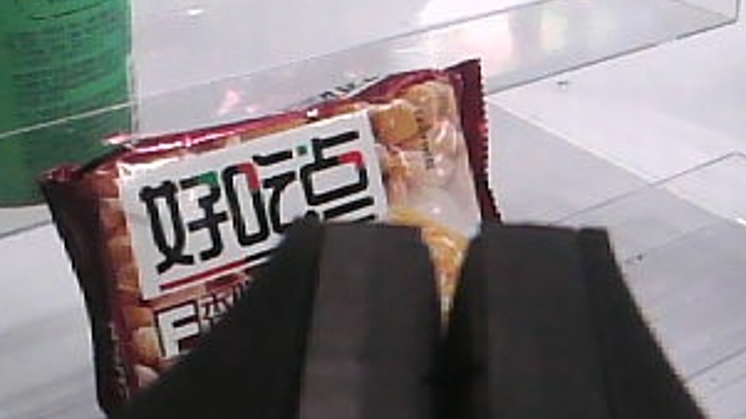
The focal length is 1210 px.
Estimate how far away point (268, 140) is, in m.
0.353
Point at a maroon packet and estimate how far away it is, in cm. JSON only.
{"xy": [169, 219], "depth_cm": 33.5}
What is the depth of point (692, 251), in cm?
53.8
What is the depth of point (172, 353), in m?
0.333
